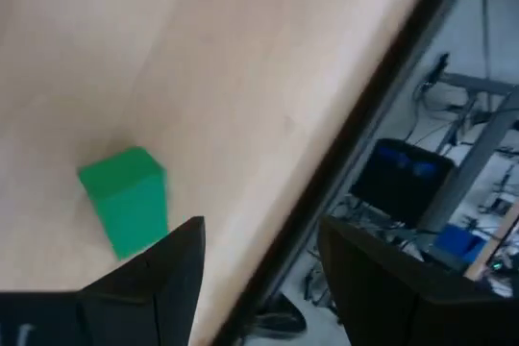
The green cuboid block located at <126, 196> is positioned to the gripper's left.
The photo places the green cuboid block located at <126, 196> at a depth of 4.8 inches.
In tool coordinates, the vertical delta from the gripper's pointing axis to the green cuboid block located at <126, 196> is 0.2 inches up.
